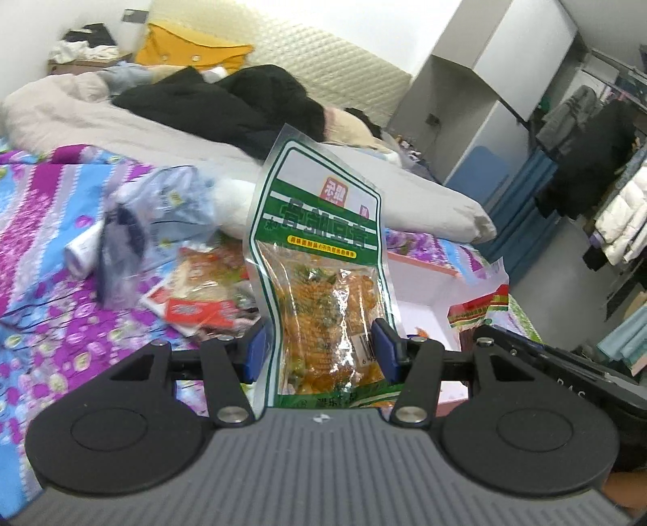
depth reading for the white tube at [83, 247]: 33.5 cm
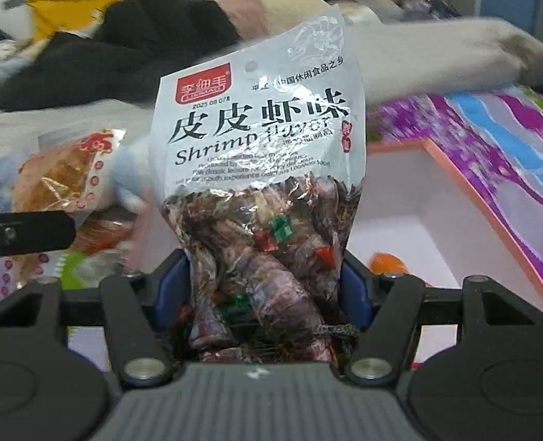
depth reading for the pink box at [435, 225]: 45.2 cm
